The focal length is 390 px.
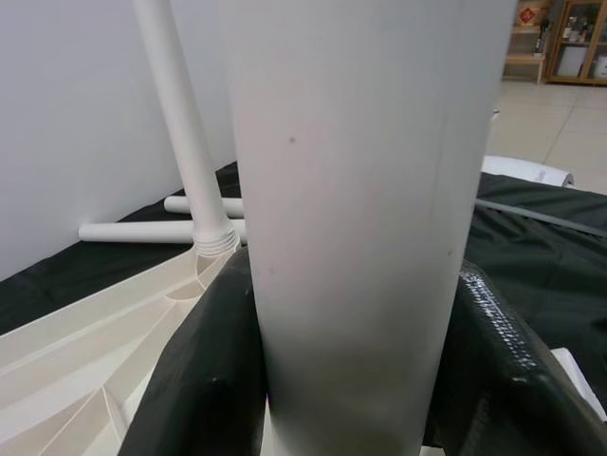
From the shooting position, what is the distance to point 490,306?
6.4 cm

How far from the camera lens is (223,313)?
6.3cm

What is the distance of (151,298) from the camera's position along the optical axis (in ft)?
1.251

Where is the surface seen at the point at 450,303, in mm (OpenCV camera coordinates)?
(22, 11, 60)

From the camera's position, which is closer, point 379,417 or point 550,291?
point 379,417

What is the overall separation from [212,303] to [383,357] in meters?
0.029

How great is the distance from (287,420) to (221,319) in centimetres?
2.4

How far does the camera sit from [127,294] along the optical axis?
378mm

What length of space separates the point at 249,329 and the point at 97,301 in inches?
14.42

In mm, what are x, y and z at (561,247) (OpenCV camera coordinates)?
(276, 19, 429)

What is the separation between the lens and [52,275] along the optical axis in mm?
508

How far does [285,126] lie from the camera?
2.02 inches

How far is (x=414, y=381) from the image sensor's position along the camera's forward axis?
0.205ft

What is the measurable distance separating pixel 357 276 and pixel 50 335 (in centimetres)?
39.5

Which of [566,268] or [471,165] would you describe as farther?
[566,268]

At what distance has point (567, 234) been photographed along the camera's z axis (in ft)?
1.476

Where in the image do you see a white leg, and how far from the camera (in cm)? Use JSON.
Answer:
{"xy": [359, 238], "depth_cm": 5.3}

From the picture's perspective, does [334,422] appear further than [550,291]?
No
